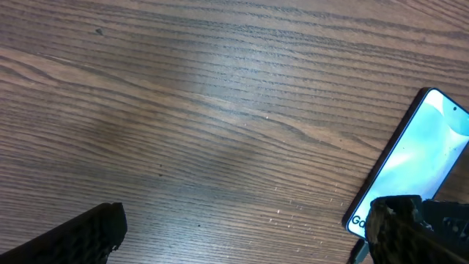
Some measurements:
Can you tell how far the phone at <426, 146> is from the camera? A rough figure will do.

About 227mm.

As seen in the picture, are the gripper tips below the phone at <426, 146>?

Yes.

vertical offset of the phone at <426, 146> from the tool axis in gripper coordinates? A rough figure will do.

Down by 40mm.

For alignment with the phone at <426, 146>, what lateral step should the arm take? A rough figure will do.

Right by 185mm.

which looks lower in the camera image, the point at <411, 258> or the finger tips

The point at <411, 258>.

